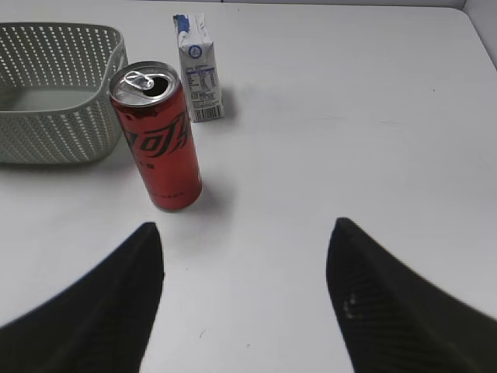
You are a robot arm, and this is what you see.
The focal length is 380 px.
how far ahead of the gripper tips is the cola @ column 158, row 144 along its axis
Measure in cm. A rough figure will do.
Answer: The cola @ column 158, row 144: 19 cm.
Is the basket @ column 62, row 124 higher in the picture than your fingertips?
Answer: Yes.
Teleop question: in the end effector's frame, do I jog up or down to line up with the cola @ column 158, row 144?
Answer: You'd move down.
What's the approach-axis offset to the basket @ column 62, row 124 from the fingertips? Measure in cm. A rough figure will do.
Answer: That'd be 25 cm.
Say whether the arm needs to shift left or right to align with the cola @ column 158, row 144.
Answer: The answer is left.
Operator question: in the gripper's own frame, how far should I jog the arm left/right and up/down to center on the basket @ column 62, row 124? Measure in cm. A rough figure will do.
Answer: Go 17 cm left and 3 cm down.
